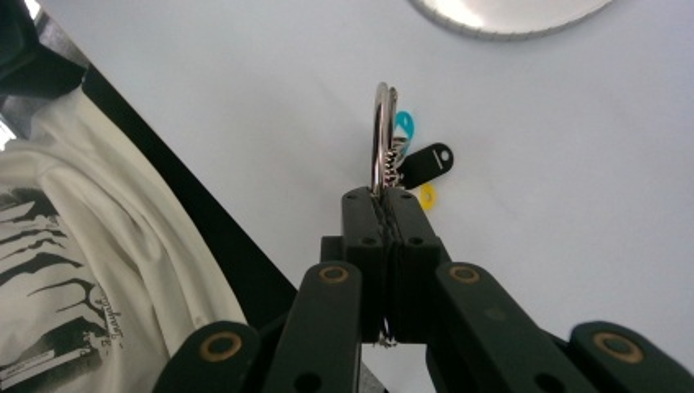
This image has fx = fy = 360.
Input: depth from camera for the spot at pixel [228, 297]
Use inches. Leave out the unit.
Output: 15.7
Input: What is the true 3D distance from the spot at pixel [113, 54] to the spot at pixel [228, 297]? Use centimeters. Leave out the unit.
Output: 26.3
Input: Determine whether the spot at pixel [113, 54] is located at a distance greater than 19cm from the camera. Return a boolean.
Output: True
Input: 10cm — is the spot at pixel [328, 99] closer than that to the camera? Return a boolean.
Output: False
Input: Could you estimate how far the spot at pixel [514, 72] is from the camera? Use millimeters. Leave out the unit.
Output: 229
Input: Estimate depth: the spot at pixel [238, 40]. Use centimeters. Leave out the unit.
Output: 27.4
